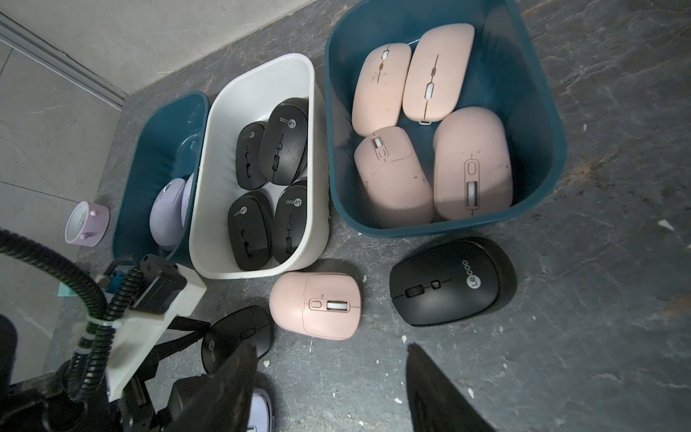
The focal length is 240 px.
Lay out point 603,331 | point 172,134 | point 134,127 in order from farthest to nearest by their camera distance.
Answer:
1. point 134,127
2. point 172,134
3. point 603,331

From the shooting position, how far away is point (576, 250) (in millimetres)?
188

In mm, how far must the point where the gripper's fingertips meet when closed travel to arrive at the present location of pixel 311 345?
182

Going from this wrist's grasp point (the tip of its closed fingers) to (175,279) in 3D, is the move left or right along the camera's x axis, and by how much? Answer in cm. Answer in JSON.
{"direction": "left", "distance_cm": 12.2}

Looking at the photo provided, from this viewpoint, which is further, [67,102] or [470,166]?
[67,102]

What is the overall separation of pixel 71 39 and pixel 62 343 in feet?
1.97

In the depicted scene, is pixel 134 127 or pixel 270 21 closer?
pixel 270 21

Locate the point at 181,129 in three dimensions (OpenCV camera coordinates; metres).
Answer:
(-0.265, -0.141, 0.424)

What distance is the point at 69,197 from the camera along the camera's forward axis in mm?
575

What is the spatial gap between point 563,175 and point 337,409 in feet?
0.92

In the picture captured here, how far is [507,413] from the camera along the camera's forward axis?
0.596 feet

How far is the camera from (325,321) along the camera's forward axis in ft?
0.74

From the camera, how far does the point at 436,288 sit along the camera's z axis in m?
0.20

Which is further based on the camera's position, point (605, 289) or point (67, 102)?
point (67, 102)

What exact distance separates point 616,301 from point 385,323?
6.63 inches

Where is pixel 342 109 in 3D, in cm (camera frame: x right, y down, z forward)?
(1.0, -10.9, 26.6)

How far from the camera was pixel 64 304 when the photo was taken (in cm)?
49.8

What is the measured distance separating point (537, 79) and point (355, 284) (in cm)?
20.5

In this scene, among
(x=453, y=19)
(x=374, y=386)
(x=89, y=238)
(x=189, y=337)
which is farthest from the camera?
(x=89, y=238)

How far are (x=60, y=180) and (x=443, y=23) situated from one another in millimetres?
822

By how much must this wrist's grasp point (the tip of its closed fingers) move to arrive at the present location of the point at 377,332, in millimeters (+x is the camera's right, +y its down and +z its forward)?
(43, 54, 138)

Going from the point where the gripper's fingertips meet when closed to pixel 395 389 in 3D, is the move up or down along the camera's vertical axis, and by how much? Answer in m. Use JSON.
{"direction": "down", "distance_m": 0.093}

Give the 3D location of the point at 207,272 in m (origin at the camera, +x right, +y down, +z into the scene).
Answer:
(-0.135, 0.057, 0.262)

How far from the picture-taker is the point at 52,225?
0.55 m

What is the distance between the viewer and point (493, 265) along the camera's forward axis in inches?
7.25

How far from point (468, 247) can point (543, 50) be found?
20.1cm

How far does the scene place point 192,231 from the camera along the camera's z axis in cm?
28.2
